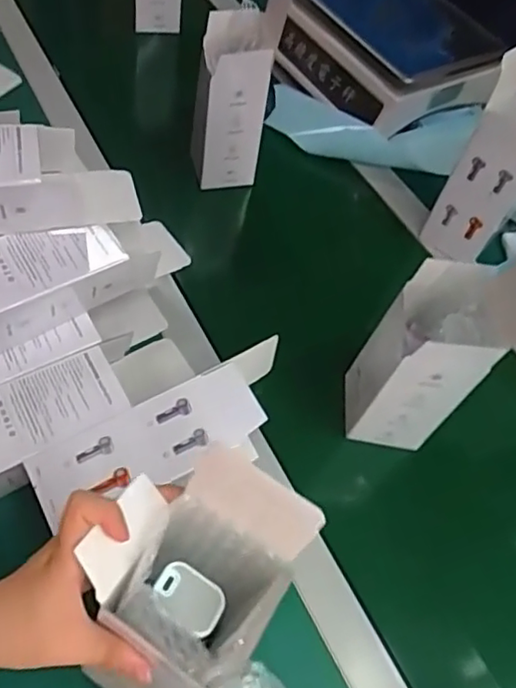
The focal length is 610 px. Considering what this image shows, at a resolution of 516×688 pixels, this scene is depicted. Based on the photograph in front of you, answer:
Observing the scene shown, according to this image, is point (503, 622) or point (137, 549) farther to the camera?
point (503, 622)

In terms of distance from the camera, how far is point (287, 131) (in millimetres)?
812

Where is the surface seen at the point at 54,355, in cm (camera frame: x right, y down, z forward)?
(-17.8, 1.0, 52.0)

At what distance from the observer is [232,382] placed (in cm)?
53.2

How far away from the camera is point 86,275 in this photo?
19.34 inches

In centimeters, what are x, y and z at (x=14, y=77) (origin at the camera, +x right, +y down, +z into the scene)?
(-33.9, -37.1, 79.6)

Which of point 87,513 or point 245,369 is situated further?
point 245,369

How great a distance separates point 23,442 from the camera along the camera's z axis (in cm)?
48.7

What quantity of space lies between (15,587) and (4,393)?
0.644 ft

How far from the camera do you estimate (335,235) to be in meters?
0.92

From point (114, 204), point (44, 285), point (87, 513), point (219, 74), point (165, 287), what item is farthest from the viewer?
point (165, 287)

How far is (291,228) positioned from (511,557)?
545mm

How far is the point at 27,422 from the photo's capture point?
495 millimetres

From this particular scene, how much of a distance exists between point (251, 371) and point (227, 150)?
28.0 cm

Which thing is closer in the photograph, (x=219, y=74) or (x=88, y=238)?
(x=88, y=238)

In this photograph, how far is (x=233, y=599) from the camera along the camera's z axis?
38.3 centimetres

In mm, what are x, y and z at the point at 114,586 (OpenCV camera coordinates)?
(-79, 131, 340)

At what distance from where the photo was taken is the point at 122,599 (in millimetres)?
343

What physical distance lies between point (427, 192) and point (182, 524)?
606 mm

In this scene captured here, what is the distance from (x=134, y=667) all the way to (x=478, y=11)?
98.7 cm

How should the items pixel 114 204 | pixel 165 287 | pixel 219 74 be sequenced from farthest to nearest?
pixel 165 287 → pixel 219 74 → pixel 114 204

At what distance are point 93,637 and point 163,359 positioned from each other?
33.4 centimetres

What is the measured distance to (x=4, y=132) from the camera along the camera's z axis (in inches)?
17.88
